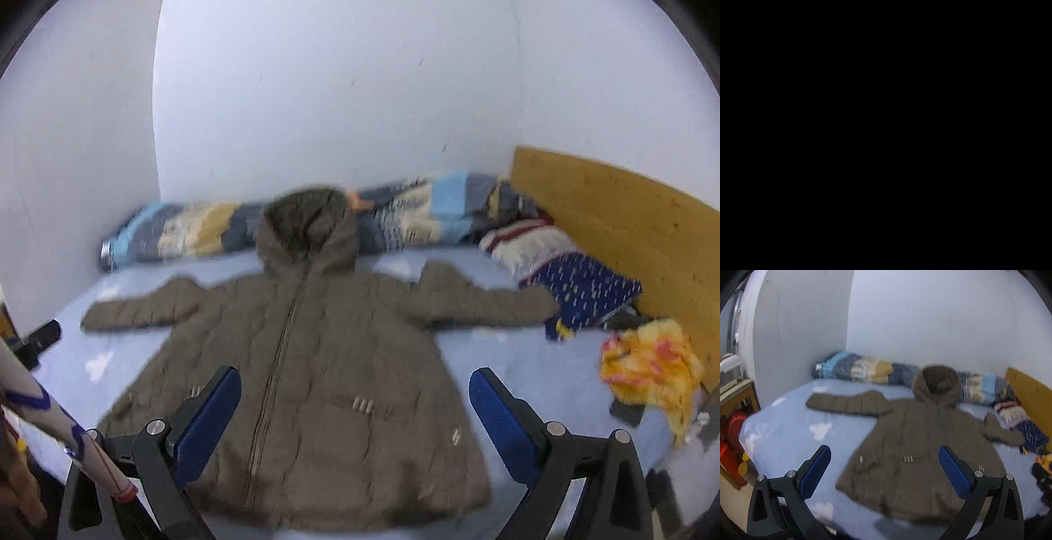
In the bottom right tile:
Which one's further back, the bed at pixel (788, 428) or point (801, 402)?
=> My answer is point (801, 402).
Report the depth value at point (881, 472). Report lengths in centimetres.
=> It's 27.8 cm away.
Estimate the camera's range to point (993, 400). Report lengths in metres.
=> It's roughly 0.698 m from the lens.
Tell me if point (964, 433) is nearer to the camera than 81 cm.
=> Yep
